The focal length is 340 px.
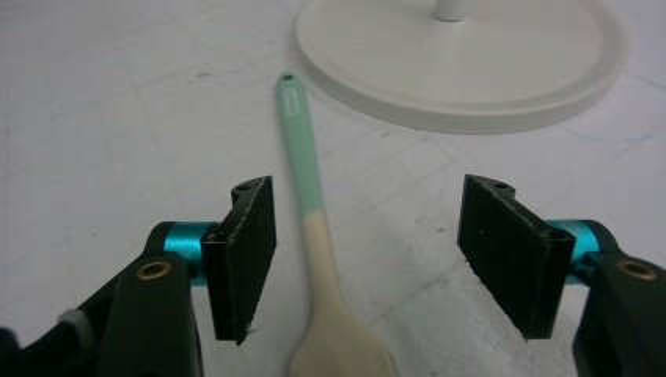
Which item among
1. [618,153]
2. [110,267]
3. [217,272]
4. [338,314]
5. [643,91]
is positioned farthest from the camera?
[643,91]

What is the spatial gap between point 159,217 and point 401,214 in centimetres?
10.5

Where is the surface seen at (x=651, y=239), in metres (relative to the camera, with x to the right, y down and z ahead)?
(0.120, 0.019, 0.128)

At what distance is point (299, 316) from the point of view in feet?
0.390

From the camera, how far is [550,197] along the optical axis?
0.145 m

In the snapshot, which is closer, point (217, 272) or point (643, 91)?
point (217, 272)

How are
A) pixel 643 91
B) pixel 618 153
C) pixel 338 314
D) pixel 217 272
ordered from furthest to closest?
pixel 643 91 > pixel 618 153 > pixel 338 314 > pixel 217 272

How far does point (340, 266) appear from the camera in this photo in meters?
0.129

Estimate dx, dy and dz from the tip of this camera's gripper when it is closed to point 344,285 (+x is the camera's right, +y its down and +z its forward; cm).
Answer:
(-0.4, 2.9, 1.2)

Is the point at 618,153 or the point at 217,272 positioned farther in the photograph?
the point at 618,153

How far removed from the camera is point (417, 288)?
121mm

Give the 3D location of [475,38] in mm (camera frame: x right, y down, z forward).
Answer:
(85, -89, 202)

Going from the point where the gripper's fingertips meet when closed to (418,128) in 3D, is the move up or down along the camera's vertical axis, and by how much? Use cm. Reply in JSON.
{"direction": "up", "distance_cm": 3.7}

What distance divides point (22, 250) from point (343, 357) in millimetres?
142

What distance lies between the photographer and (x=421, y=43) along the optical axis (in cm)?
20.3

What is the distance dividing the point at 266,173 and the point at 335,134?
4.2 centimetres

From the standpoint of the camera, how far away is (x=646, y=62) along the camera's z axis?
203 millimetres

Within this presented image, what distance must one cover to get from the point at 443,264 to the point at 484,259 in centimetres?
4.0

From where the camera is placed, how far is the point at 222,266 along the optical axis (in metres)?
0.067

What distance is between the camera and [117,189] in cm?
16.1

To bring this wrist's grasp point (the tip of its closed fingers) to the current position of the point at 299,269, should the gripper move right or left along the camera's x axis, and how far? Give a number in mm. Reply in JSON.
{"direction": "left", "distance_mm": 21}

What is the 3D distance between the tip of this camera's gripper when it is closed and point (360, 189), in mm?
41

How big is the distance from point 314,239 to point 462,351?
63 millimetres

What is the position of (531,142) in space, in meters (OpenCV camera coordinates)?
(0.098, -0.023, 0.167)

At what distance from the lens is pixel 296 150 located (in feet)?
0.538

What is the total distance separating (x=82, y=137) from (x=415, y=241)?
0.604 feet

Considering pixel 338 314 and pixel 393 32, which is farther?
pixel 393 32
